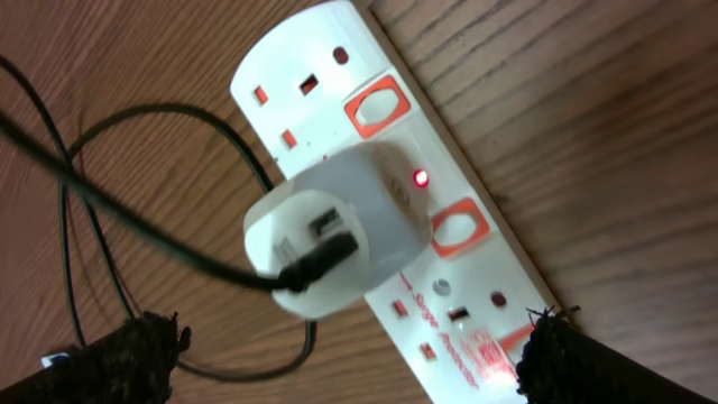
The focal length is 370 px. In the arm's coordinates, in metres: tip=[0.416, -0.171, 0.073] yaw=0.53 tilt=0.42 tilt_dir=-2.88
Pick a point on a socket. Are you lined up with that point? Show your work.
Socket: pixel (448, 258)
Going straight down, the gripper lands at: (389, 283)
Gap right in the picture ~ 0.013 m
Gap up in the picture ~ -0.001 m
Picture right, in the arm's axes = (cos(yaw), sin(yaw)) = (cos(0.53), sin(0.53)) = (0.863, 0.506)
Picture up, in the arm's axes = (-sin(yaw), cos(yaw)) = (-0.506, 0.863)
Move = gap right * picture right + gap up * picture up = 0.013 * (0.863, 0.506) + (-0.001) * (-0.506, 0.863) = (0.012, 0.006) m
Target = tip + move = (0.416, -0.171) + (0.012, 0.006) = (0.428, -0.165) m
Distance to move = sqrt(0.012**2 + 0.006**2) = 0.013 m
Lined up (within 0.02 m)? 0.013 < 0.02, so yes
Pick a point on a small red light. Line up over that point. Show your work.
Small red light: pixel (422, 177)
Going straight down, the gripper lands at: (389, 283)
Gap right in the picture ~ 0.001 m
Gap up in the picture ~ 0.029 m
Picture right, in the arm's axes = (cos(yaw), sin(yaw)) = (cos(0.53), sin(0.53)) = (0.863, 0.506)
Picture up, in the arm's axes = (-sin(yaw), cos(yaw)) = (-0.506, 0.863)
Move = gap right * picture right + gap up * picture up = 0.001 * (0.863, 0.506) + 0.029 * (-0.506, 0.863) = (-0.014, 0.026) m
Target = tip + move = (0.416, -0.171) + (-0.014, 0.026) = (0.402, -0.145) m
Distance to move = sqrt((-0.014)**2 + 0.026**2) = 0.030 m
Already lined up (within 0.02 m)? 0.030 >= 0.02, so no
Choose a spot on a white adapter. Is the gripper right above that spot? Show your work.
White adapter: pixel (348, 230)
Going straight down, the gripper lands at: (389, 283)
Gap right in the picture ~ -0.012 m
Gap up in the picture ~ 0.019 m
Picture right, in the arm's axes = (cos(yaw), sin(yaw)) = (cos(0.53), sin(0.53)) = (0.863, 0.506)
Picture up, in the arm's axes = (-sin(yaw), cos(yaw)) = (-0.506, 0.863)
Move = gap right * picture right + gap up * picture up = -0.012 * (0.863, 0.506) + 0.019 * (-0.506, 0.863) = (-0.020, 0.010) m
Target = tip + move = (0.416, -0.171) + (-0.020, 0.010) = (0.396, -0.161) m
Distance to move = sqrt((-0.020)**2 + 0.010**2) = 0.022 m
Lined up (within 0.02 m)? 0.022 >= 0.02, so no
